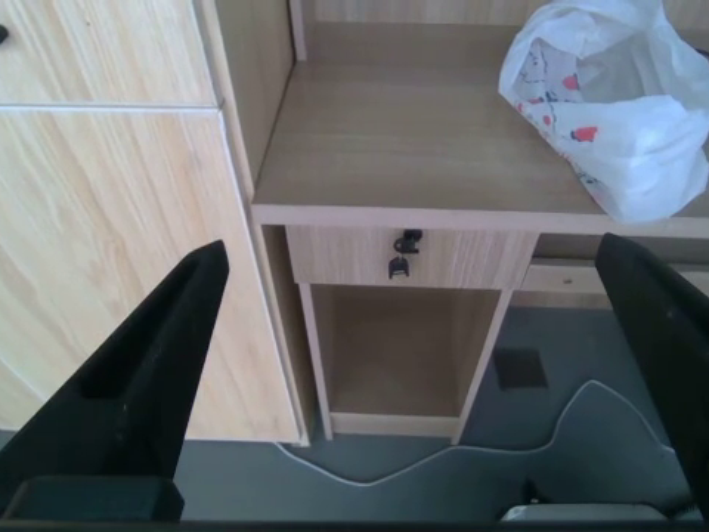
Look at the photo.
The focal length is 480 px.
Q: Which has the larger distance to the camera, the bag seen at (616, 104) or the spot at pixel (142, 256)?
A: spot at pixel (142, 256)
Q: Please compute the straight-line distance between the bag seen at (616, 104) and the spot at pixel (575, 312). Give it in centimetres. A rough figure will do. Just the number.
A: 85
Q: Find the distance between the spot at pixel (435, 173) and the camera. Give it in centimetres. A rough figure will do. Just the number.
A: 55
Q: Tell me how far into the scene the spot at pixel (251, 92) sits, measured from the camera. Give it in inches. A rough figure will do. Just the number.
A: 20
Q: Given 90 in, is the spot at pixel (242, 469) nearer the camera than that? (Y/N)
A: Y.
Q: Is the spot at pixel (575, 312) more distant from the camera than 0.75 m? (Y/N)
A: Y.
